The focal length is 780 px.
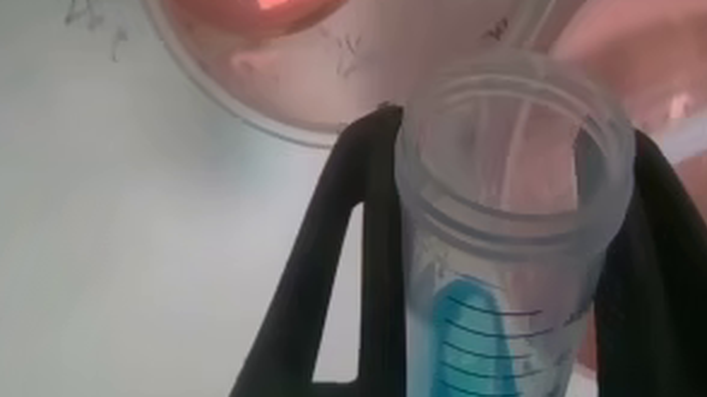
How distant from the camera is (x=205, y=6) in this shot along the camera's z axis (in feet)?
0.766

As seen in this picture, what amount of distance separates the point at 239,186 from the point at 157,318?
0.170 feet

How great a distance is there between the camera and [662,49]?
265 mm

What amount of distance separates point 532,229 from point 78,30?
17.1 centimetres

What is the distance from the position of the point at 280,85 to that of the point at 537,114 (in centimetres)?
14.5

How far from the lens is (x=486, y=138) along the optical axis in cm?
11.7

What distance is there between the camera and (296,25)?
0.244m

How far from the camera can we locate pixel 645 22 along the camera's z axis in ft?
0.844

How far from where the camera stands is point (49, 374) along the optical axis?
0.261 m

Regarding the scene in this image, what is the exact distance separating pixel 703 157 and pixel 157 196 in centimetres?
19.6

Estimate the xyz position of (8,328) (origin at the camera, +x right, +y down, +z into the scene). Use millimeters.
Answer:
(-106, 40, 253)

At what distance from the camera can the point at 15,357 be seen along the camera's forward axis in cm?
25.6

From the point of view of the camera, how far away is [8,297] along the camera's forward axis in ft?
0.818

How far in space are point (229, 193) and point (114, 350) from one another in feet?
0.210

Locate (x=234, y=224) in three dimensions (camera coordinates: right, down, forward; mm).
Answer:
(-38, 8, 262)

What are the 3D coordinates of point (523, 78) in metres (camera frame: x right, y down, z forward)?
(0.026, -0.018, 0.116)

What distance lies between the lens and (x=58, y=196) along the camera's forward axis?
24.3 cm
